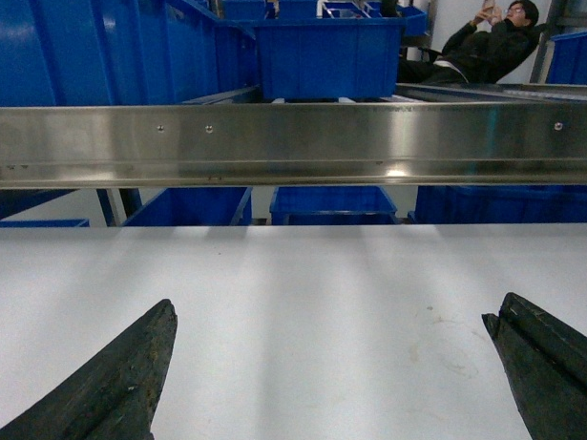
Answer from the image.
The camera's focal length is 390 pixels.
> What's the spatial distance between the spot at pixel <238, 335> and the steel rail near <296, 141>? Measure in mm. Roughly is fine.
229mm
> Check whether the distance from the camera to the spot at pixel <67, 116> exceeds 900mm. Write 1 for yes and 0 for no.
0
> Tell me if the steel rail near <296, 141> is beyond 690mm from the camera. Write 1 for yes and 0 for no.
0
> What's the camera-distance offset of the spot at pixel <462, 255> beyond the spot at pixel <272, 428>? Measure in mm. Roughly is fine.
199mm
